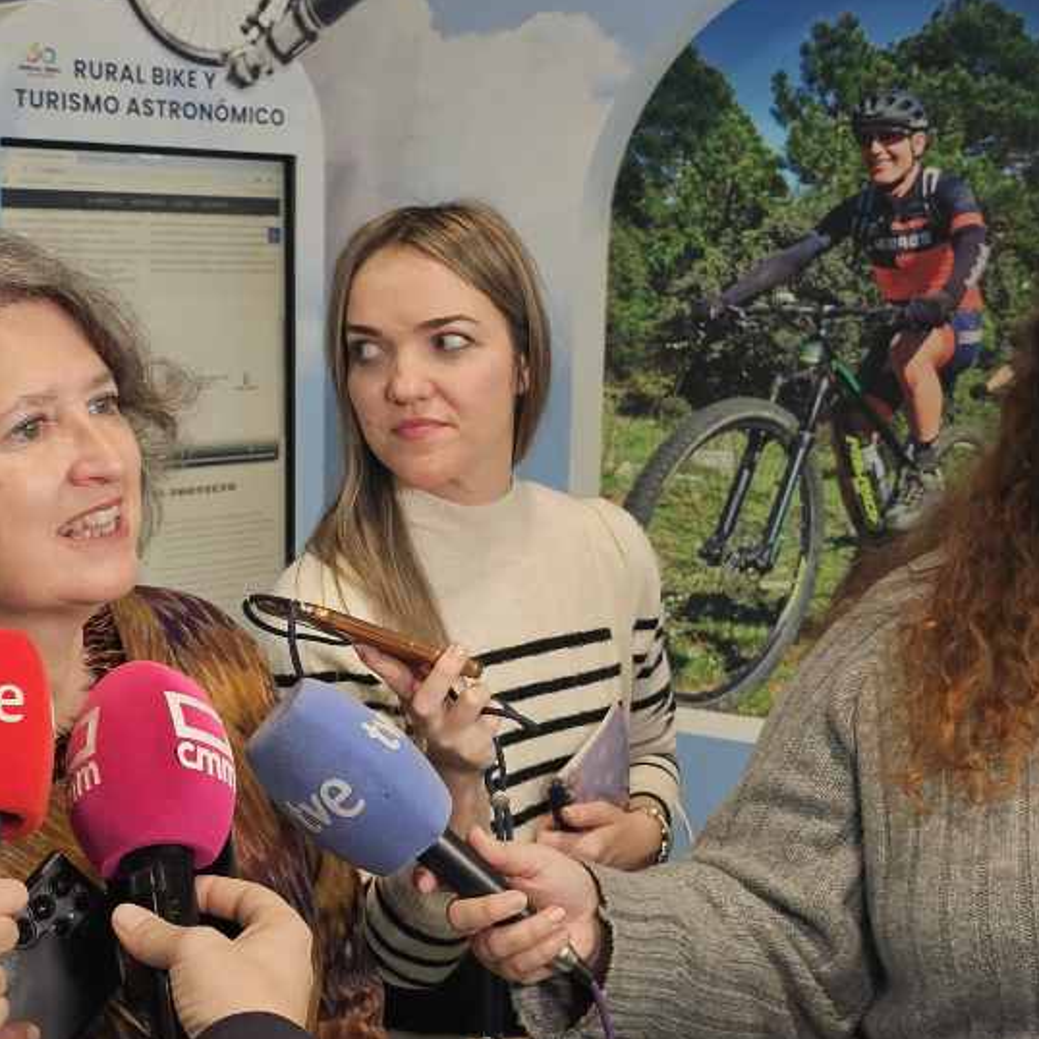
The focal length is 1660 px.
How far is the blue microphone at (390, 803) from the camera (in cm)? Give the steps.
Edges: (279, 701), (493, 895)
True size parallel to the image plane ≈ 23.0 cm
Apparent size = √((493 - 279)² + (895 - 701)²) = 289 px
Distance = focal length · true size / apparent size = 1660 · 23.0 / 289 = 132.1 cm
